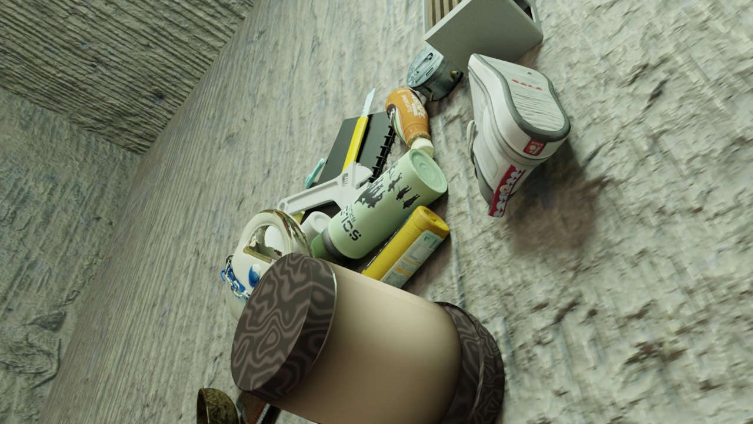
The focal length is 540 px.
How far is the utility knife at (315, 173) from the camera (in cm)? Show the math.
Edge pixels: (323, 157), (305, 188)
Physical span parallel to the image plane ≈ 7.1 cm
Span in the image = sqrt((323 - 305)^2 + (188 - 157)^2) = 36 px
Distance = focal length * physical span / span in the image = 540 * 7.1 / 36 = 106.5 cm
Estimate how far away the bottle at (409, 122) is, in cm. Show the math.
Edge pixels: (403, 87), (430, 157)
Physical span parallel to the image plane ≈ 11.7 cm
Span in the image = sqrt((430 - 403)^2 + (157 - 87)^2) = 75 px
Distance = focal length * physical span / span in the image = 540 * 11.7 / 75 = 84.2 cm
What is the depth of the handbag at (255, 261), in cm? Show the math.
Edge pixels: (227, 303), (306, 234)
Physical span parallel to the image plane ≈ 16.6 cm
Span in the image = sqrt((306 - 227)^2 + (303 - 234)^2) = 105 px
Distance = focal length * physical span / span in the image = 540 * 16.6 / 105 = 85.4 cm
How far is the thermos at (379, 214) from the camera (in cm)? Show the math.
Edge pixels: (318, 258), (433, 158)
Physical span parallel to the image plane ≈ 22.4 cm
Span in the image = sqrt((433 - 318)^2 + (258 - 158)^2) = 152 px
Distance = focal length * physical span / span in the image = 540 * 22.4 / 152 = 79.6 cm
